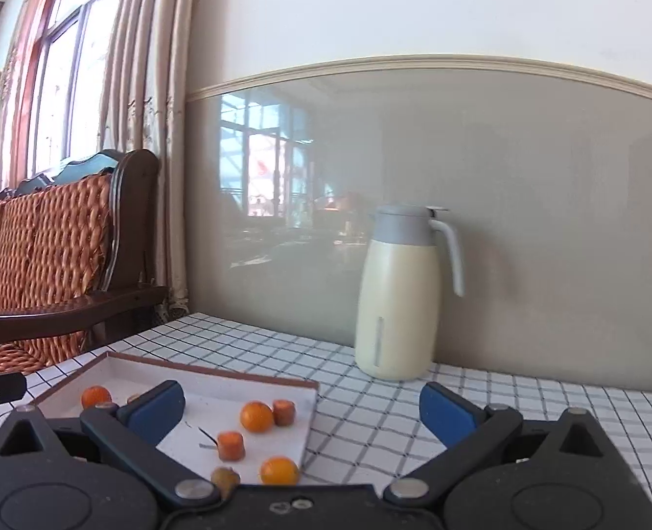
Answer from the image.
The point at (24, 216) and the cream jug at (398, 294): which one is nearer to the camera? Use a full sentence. Comparing the point at (24, 216) with the cream jug at (398, 294), the nearer to the camera is the cream jug at (398, 294).
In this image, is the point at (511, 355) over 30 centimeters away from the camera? Yes
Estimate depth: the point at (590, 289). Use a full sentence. The distance from the camera to the point at (590, 289) is 52.3 centimeters.
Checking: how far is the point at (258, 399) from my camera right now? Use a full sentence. The point at (258, 399) appears at a camera distance of 45.3 centimeters.
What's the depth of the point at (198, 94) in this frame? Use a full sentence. The point at (198, 94) has a depth from the camera of 81.0 centimeters.
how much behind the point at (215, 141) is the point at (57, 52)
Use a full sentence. The range offset of the point at (57, 52) beyond the point at (215, 141) is 58.6 centimeters.
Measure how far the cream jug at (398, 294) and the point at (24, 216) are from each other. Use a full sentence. The distance separating the cream jug at (398, 294) and the point at (24, 216) is roughly 128.2 centimeters.
